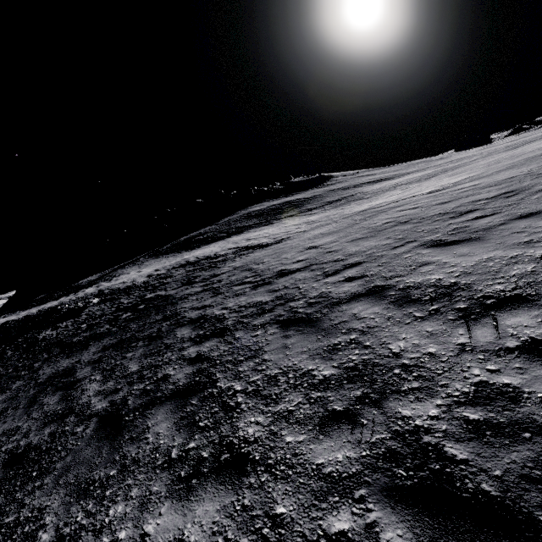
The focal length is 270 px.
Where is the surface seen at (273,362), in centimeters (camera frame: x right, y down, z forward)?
(5, 161, 476)

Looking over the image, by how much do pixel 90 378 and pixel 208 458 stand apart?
6912 mm

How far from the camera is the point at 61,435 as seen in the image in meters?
5.72

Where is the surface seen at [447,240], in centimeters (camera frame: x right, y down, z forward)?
(435, -76, 667)

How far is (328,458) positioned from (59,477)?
462cm

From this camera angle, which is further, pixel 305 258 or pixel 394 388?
pixel 305 258

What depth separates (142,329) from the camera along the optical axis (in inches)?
431

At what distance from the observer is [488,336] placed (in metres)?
3.28

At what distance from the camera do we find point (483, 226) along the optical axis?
6.60m

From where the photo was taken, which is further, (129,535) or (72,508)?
(72,508)

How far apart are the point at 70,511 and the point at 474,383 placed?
528 centimetres

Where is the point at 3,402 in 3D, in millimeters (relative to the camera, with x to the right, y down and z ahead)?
(-9852, 4856, 9992)

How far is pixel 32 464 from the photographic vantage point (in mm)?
5184

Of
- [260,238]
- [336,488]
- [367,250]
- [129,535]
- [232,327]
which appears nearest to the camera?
[336,488]

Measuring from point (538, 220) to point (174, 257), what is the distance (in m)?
35.6

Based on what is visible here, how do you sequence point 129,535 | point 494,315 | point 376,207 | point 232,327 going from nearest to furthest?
1. point 129,535
2. point 494,315
3. point 232,327
4. point 376,207

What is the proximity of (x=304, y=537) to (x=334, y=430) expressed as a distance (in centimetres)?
99

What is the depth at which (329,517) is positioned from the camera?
2240mm

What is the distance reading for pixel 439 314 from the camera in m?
4.06

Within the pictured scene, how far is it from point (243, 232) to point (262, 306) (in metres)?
31.6

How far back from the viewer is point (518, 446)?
2.13 metres

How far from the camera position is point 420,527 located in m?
1.95

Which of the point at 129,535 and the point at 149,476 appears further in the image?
the point at 149,476
